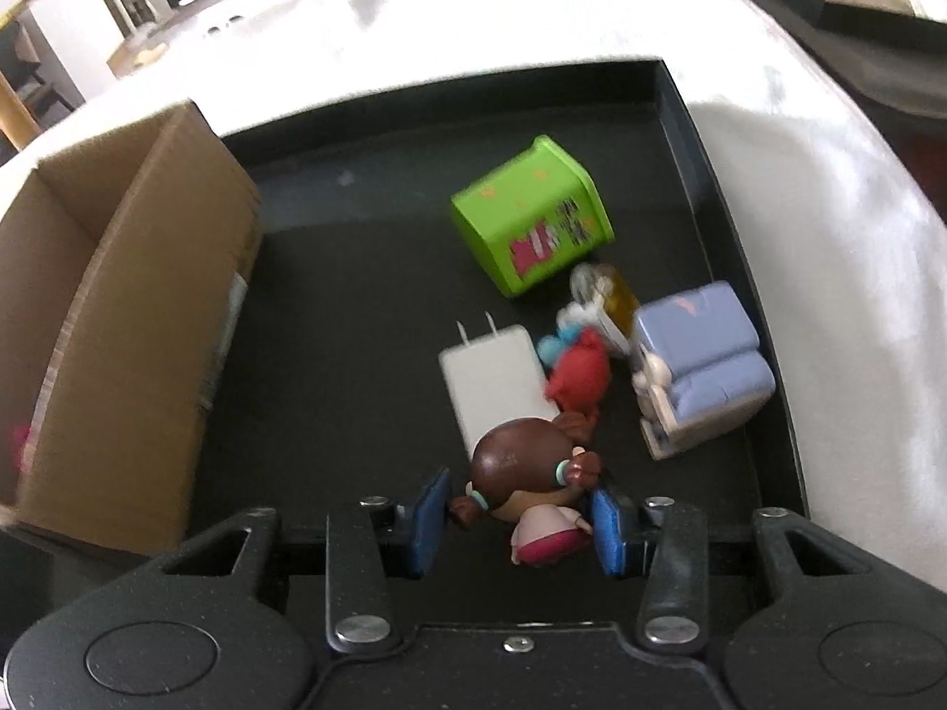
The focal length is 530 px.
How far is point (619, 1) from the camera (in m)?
0.36
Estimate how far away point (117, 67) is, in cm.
178.6
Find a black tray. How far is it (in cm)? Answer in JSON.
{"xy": [330, 404], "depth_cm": 21.0}
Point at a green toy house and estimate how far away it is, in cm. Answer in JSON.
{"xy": [530, 217], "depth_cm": 18.9}
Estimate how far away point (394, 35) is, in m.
0.39
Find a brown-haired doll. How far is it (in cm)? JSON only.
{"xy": [530, 467], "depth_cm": 12.5}
